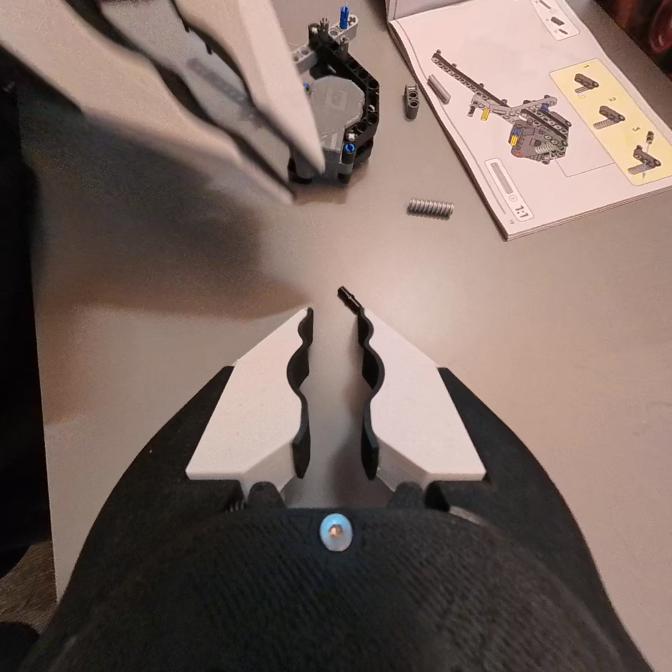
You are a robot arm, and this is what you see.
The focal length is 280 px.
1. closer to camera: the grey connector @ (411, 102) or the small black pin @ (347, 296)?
small black pin
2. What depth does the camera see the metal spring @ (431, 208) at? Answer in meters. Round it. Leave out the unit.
0.17
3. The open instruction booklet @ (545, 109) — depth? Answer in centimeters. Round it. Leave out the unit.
19
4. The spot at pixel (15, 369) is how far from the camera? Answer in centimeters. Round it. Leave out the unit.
16
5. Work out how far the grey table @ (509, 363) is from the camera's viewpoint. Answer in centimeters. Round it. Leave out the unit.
15
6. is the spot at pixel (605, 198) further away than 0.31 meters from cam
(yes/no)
no
